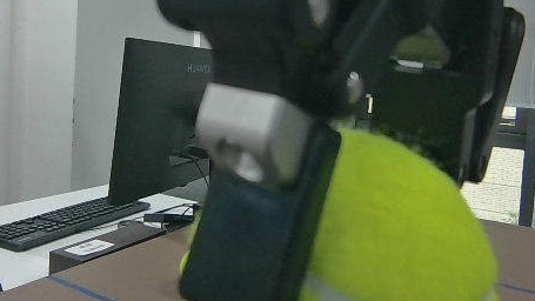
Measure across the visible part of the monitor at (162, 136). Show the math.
Real span ≈ 31.1 cm
Opposite edges: (157, 191), (172, 45)
Apparent span = sqrt((172 - 157)^2 + (191 - 45)^2) = 147 px
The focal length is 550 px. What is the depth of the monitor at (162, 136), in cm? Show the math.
Distance = focal length * real span / apparent span = 550 * 31.1 / 147 = 116.4 cm
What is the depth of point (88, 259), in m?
0.933
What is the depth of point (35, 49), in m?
2.474
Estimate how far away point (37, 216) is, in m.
1.329
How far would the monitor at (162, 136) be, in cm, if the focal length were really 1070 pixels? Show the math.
Distance = focal length * real span / apparent span = 1070 * 31.1 / 147 = 226.4 cm
